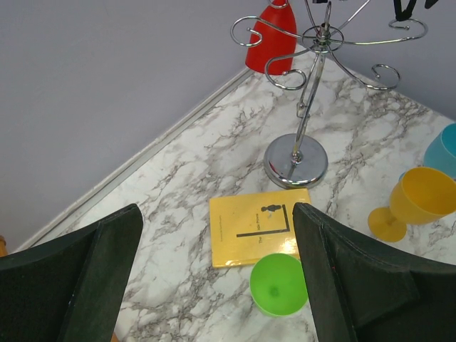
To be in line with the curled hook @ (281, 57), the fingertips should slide 3.5 inches to the right.
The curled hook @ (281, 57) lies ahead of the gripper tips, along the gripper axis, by 13.3 inches.
